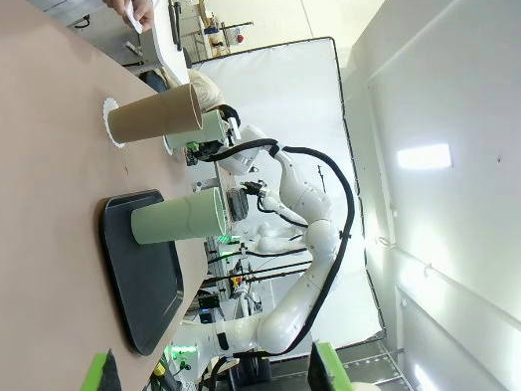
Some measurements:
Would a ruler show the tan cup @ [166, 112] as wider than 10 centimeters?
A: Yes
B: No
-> B
